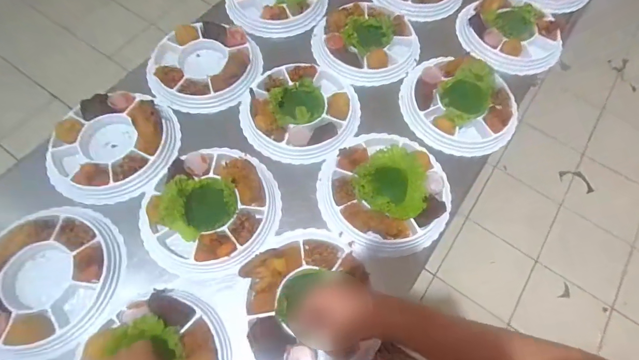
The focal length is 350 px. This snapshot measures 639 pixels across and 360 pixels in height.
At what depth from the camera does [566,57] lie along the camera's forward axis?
1.813 m

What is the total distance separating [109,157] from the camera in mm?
641

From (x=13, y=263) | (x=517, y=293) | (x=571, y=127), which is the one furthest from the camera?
(x=571, y=127)

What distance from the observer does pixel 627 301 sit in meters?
1.379

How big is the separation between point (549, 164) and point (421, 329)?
1519mm

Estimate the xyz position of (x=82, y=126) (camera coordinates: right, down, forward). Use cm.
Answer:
(-42.6, -9.6, 63.8)

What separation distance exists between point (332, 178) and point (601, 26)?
1.965 metres

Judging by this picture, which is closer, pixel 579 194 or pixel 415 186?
pixel 415 186

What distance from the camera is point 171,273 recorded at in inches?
21.43

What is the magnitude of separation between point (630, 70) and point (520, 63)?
1.554m

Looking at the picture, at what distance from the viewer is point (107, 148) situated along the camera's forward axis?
2.107 feet

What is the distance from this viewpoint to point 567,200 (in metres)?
1.543

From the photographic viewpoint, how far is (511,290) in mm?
1378

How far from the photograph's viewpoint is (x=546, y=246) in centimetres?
148.2

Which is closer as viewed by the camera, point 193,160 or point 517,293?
point 193,160

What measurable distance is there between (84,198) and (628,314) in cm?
181.4

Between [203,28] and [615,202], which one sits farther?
[615,202]

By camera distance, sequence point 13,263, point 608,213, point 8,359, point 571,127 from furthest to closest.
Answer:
point 571,127
point 608,213
point 13,263
point 8,359

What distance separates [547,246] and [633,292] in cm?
33.8

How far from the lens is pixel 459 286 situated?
1387 mm

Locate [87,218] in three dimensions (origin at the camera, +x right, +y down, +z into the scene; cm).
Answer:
(-36.7, 6.0, 56.3)

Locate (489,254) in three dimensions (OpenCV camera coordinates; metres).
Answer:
(0.682, 0.300, 1.423)

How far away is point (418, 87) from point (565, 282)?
1.168 meters
